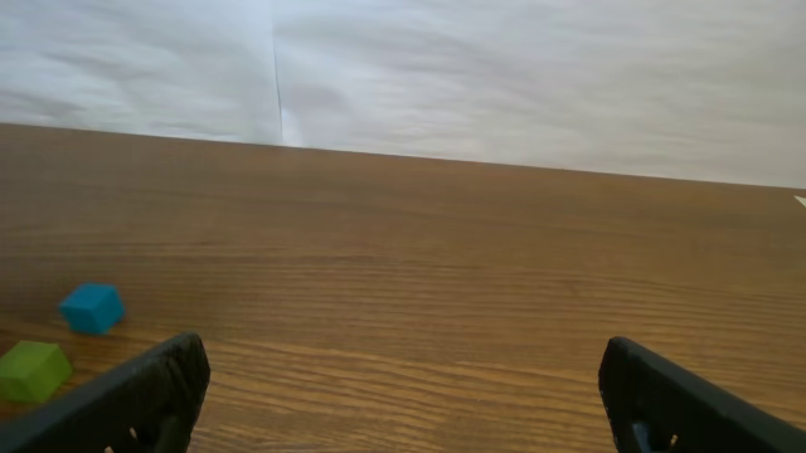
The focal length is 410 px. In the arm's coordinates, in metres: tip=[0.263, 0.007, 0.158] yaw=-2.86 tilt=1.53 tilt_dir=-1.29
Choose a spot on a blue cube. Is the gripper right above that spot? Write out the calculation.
Blue cube: at (92, 308)
Going straight down, the gripper lands: below the image
Offset right in the image ≈ -0.226 m
Offset up in the image ≈ 0.158 m
Image right, in the arm's axes = (cos(yaw), sin(yaw)) = (cos(-2.86), sin(-2.86)) = (-0.961, -0.278)
Image up, in the arm's axes = (-sin(yaw), cos(yaw)) = (0.278, -0.961)
Move = offset right × image right + offset up × image up = -0.226 × (-0.961, -0.278) + 0.158 × (0.278, -0.961) = (0.261, -0.089) m
Goal = tip + move = (0.263, 0.007) + (0.261, -0.089) = (0.524, -0.082) m
Distance to move = √(0.261² + (-0.089)²) = 0.276 m
Lined up (within 0.02 m)? 0.276 ≥ 0.02, so no
